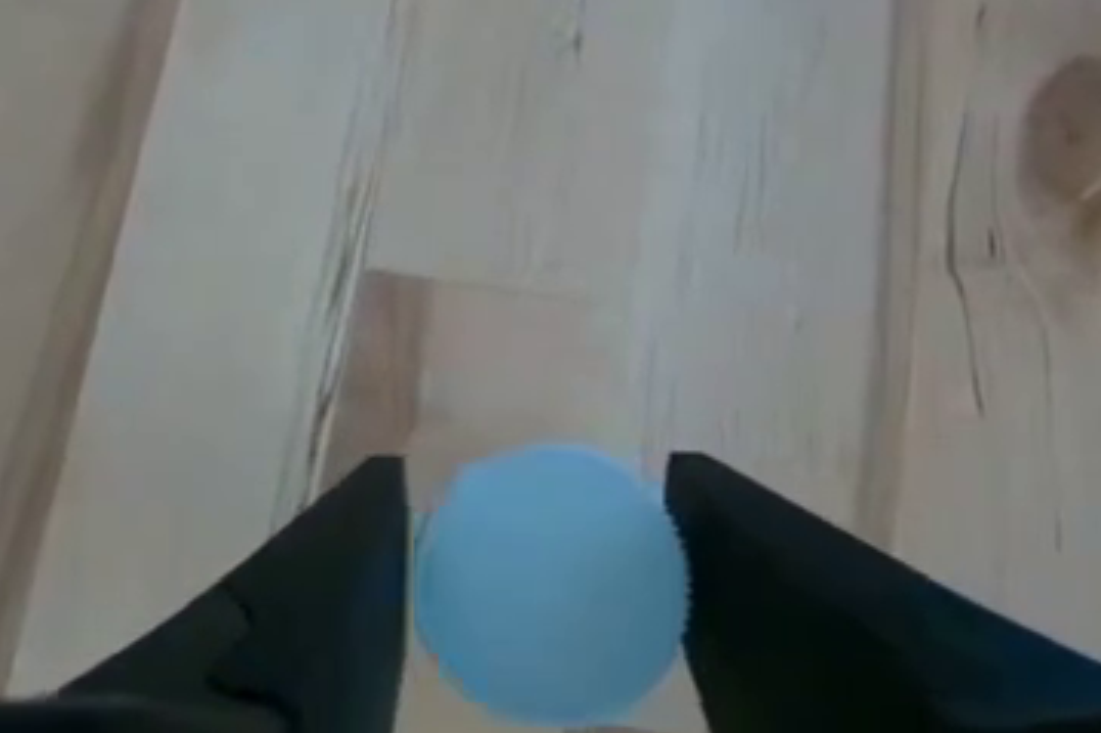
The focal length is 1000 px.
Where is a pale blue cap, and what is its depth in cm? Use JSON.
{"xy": [547, 581], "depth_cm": 9.2}
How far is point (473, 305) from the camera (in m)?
0.163
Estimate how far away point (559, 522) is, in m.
0.093
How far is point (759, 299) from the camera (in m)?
0.158
